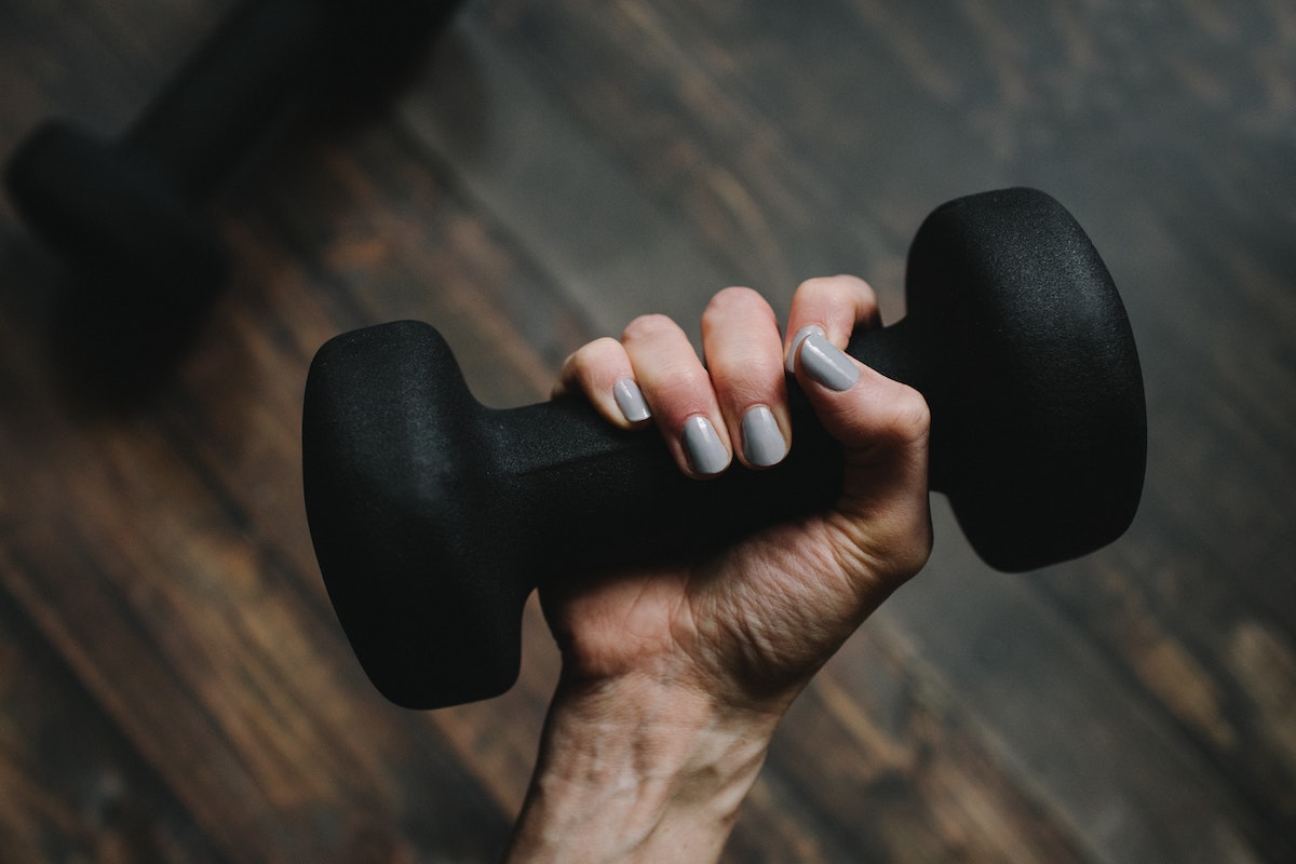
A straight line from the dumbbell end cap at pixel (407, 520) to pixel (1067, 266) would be 15.0 centimetres long.
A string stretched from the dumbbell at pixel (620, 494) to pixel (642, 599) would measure 4.9 centimetres.
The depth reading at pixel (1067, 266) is 26.6 centimetres.
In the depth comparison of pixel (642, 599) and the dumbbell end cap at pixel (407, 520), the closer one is the dumbbell end cap at pixel (407, 520).
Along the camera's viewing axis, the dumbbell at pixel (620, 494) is 28.2 centimetres out.
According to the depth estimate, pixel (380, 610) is 26.0 centimetres from the camera.
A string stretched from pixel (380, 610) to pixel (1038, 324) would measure 15.1 centimetres.
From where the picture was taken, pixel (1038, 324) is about 26.2 centimetres away.
